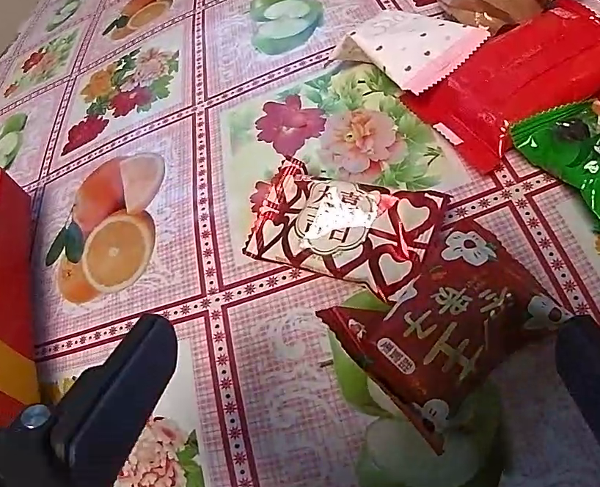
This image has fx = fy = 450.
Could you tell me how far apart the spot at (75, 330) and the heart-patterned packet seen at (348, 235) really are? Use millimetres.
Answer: 135 millimetres
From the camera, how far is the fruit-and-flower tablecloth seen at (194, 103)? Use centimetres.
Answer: 24.7 centimetres
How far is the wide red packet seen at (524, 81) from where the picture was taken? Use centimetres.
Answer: 15.9 centimetres
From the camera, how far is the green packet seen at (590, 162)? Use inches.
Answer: 5.2 inches
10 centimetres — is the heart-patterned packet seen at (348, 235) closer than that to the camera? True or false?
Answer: False
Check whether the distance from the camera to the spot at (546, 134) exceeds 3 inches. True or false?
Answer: True
